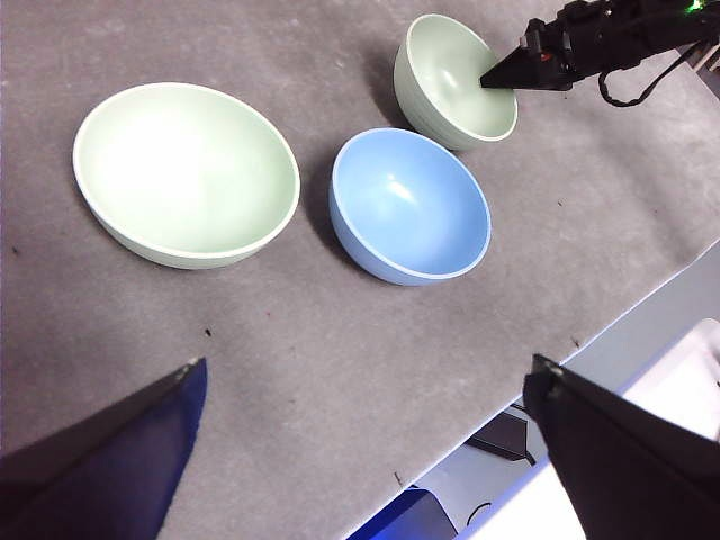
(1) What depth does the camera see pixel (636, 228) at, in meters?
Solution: Approximately 0.592 m.
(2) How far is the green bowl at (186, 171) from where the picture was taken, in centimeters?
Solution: Approximately 37.7 cm.
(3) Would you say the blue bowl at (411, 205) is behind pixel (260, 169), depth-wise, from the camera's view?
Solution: Yes.
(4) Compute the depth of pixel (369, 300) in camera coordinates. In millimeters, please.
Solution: Approximately 402 mm.
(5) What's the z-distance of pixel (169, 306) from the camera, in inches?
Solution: Approximately 13.3 in.
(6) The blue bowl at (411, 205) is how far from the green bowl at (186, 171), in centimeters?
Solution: Approximately 18.7 cm.
